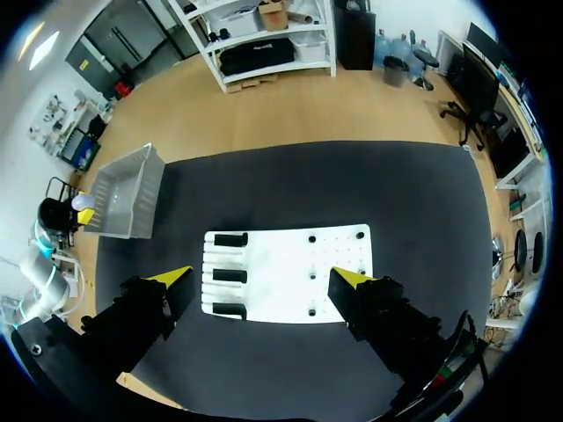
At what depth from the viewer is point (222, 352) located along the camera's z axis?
0.868 feet

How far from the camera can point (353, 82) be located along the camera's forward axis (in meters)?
1.345

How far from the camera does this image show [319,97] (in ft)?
4.452

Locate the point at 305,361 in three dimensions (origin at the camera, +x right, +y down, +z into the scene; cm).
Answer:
(6.3, 26.9, 23.1)

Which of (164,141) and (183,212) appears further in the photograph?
(164,141)

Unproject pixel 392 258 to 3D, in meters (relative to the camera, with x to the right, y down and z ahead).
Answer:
(0.208, 0.090, 0.254)

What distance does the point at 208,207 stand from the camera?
1.216 feet

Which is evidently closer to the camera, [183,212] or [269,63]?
[183,212]

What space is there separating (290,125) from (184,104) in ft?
4.585

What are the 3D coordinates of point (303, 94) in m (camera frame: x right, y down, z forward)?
(0.305, -0.972, 1.408)

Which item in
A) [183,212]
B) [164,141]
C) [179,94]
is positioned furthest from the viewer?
[179,94]

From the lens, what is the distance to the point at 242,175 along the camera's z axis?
1.236 ft

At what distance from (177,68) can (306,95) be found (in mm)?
2770

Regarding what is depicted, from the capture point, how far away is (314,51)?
1.214 m

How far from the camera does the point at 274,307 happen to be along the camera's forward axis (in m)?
0.273

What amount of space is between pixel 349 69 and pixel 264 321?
213.8 centimetres

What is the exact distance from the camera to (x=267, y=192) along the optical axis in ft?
1.148

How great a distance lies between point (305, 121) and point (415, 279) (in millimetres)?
1313

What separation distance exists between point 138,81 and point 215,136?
3.359 meters

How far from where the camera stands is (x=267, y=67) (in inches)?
57.14

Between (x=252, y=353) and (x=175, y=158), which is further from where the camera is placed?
(x=175, y=158)

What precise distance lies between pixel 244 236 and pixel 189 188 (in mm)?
200

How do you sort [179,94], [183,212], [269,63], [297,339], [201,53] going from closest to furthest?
[297,339], [183,212], [201,53], [269,63], [179,94]
